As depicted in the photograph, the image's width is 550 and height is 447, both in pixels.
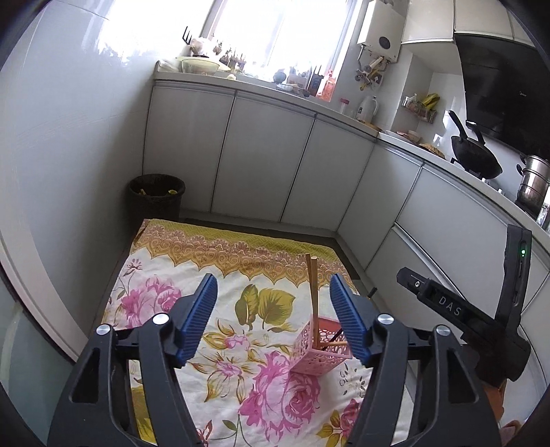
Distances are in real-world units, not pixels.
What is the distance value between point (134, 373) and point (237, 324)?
225mm

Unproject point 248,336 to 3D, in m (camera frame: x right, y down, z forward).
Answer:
(-0.051, 0.212, 0.363)

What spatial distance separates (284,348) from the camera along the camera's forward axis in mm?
362

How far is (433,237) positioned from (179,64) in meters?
1.49

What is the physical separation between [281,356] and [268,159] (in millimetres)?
886

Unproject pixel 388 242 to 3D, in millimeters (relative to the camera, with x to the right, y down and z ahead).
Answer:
(549, 84, 921)

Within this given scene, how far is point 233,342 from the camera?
34.1cm

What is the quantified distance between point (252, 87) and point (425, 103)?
4.121ft

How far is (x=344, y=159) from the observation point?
3.592ft

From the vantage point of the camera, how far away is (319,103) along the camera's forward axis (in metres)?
1.38

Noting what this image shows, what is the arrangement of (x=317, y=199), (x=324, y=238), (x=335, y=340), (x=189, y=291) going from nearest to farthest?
(x=335, y=340), (x=189, y=291), (x=317, y=199), (x=324, y=238)

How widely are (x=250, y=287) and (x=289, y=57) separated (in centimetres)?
160.9

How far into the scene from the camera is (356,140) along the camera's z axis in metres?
1.04

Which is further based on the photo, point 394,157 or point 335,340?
point 394,157

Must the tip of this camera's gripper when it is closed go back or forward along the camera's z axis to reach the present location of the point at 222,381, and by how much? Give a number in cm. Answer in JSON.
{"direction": "forward", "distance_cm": 14.0}

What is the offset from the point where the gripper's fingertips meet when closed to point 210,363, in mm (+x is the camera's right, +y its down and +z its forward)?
(-108, 200, 162)

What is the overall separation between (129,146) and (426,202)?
1.26 meters

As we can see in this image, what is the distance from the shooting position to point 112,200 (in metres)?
0.63

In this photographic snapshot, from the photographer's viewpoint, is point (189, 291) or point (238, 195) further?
point (238, 195)

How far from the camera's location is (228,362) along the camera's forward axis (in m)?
0.30

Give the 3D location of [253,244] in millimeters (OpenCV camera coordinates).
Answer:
(-59, 56, 595)

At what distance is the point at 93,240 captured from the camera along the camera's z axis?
499 mm

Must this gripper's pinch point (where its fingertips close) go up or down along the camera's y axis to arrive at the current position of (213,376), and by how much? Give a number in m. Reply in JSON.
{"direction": "down", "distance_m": 0.215}

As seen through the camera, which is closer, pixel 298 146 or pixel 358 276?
pixel 298 146

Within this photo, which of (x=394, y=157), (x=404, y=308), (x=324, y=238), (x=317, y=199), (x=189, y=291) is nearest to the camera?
(x=189, y=291)

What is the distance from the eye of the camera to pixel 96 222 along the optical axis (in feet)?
1.69

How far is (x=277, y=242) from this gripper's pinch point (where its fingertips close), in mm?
500
